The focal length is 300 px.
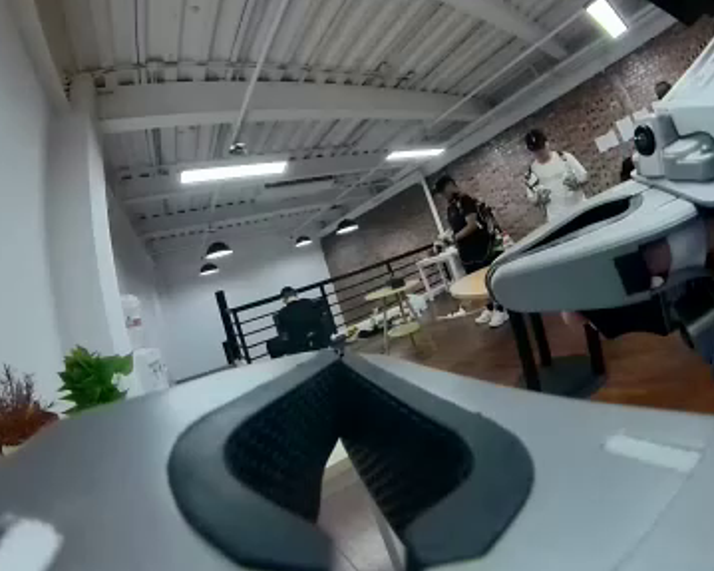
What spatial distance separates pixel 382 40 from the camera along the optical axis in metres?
2.202

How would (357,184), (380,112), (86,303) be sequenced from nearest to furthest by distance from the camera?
(86,303) < (380,112) < (357,184)

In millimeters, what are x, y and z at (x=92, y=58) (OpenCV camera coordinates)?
(-1908, -1496, 1250)

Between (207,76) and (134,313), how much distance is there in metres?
2.116

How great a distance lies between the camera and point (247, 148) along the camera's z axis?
3381 millimetres

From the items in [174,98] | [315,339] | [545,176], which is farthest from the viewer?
[315,339]

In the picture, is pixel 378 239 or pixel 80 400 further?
pixel 378 239

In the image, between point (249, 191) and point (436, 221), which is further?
point (436, 221)

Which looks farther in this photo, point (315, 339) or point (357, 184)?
point (357, 184)

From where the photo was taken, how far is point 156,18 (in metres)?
1.202

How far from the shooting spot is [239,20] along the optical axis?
150.3 cm

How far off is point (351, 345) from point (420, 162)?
3577 mm

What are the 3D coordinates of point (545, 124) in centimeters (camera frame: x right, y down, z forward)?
(292.3, -224.9, 368.9)

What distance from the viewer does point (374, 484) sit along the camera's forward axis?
10.1 cm

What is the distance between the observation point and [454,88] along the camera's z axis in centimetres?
350.4

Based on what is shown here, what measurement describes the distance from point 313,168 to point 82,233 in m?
3.508

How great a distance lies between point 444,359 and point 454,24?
10.671 feet

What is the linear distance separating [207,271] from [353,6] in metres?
4.958

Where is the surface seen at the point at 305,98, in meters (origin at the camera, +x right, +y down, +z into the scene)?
(-0.486, -1.771, 2.453)

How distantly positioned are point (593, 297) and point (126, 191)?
4422mm

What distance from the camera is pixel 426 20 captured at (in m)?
2.061

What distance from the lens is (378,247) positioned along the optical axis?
18.518 ft

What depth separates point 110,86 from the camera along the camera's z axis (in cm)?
155.7
